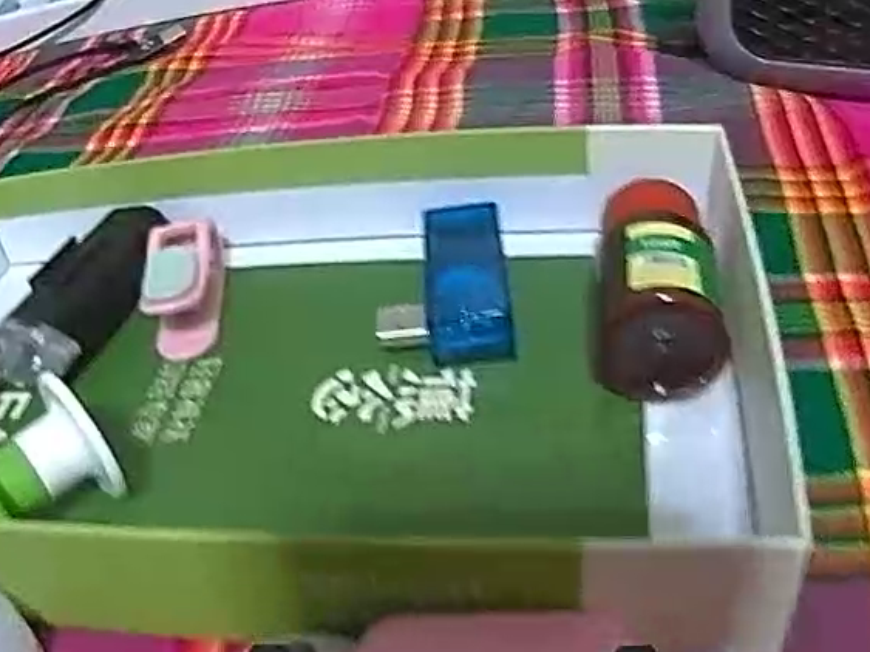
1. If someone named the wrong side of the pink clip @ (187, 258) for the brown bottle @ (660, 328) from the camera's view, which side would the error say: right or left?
left
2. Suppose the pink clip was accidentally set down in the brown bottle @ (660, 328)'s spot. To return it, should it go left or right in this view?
left
